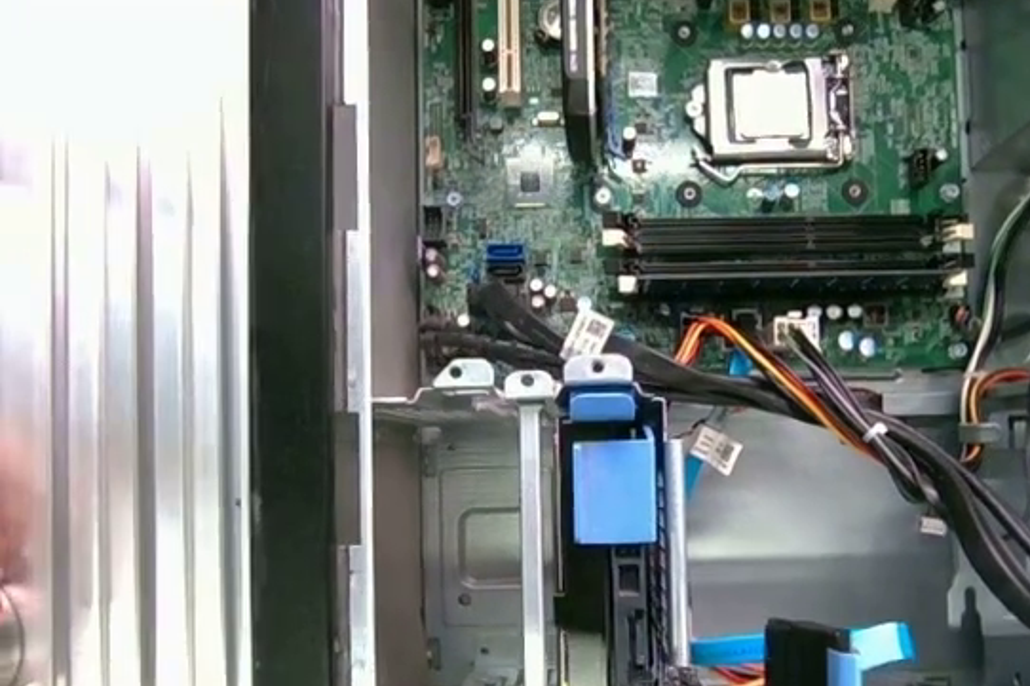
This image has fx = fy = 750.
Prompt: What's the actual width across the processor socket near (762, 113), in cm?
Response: 4.9cm

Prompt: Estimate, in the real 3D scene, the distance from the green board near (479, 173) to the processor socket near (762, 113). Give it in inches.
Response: 5.1in

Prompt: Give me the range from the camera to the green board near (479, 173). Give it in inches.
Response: 13.2in

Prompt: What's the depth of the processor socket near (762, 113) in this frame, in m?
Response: 0.334m

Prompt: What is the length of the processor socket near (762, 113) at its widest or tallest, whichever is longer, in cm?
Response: 7.3cm

